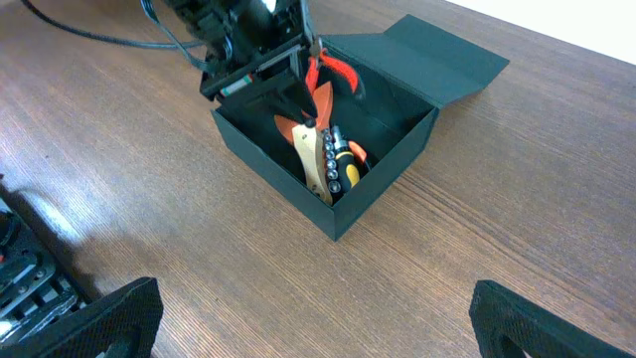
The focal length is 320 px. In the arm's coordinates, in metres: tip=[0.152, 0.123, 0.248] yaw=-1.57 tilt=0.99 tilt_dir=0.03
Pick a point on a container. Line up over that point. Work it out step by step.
Container: pixel (279, 179)
Spot straight below the gripper: (326, 353)
Gap right in the picture ≈ -0.052 m
Gap up in the picture ≈ 0.173 m
Picture right, in the arm's axes = (cos(yaw), sin(yaw)) = (cos(-1.57), sin(-1.57)) = (0.001, -1.000)
Picture up, in the arm's axes = (-sin(yaw), cos(yaw)) = (1.000, 0.001)
Move = gap right × picture right + gap up × picture up = -0.052 × (0.001, -1.000) + 0.173 × (1.000, 0.001) = (0.173, 0.052) m
New position = tip + move = (0.152, 0.123) + (0.173, 0.052) = (0.325, 0.175) m
Length of the move = √(0.173² + 0.052²) = 0.181 m
Lined up to begin with (within 0.02 m)? 0.181 ≥ 0.02, so no
